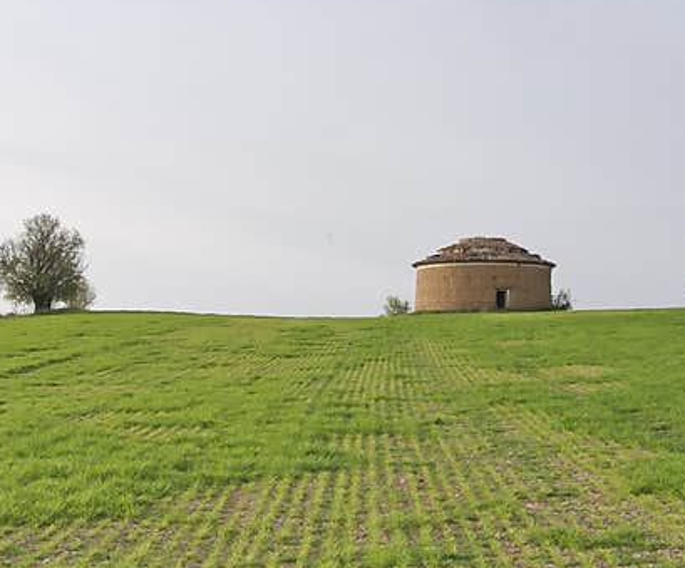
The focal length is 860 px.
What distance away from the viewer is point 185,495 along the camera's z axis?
9821 mm

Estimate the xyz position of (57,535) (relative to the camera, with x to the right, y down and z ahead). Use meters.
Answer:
(-2.56, 2.23, 8.25)

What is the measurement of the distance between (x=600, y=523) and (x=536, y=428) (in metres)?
5.89

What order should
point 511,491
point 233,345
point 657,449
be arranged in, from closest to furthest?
point 511,491 → point 657,449 → point 233,345

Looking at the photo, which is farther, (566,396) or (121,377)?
(121,377)

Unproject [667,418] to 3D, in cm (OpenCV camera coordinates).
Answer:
(547, 221, 1463)

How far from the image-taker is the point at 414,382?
2049 cm

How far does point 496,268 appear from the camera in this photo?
62.9 meters

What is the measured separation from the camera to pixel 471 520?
8540 mm

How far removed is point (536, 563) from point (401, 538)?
126 cm

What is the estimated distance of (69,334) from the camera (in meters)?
36.1

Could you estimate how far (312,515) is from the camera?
885 centimetres

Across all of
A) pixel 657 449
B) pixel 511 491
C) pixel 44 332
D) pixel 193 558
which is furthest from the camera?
pixel 44 332

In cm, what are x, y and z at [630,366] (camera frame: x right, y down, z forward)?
(760, 211, 2278)

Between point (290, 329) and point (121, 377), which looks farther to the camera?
point (290, 329)

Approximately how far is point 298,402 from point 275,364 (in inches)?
319

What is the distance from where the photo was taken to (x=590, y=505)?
917 centimetres

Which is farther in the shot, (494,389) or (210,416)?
(494,389)

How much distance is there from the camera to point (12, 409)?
16713mm

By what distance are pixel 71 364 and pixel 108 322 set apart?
18104mm

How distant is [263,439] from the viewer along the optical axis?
1298 cm

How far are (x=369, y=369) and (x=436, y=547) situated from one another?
16.1 metres

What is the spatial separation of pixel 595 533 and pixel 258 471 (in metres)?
4.39
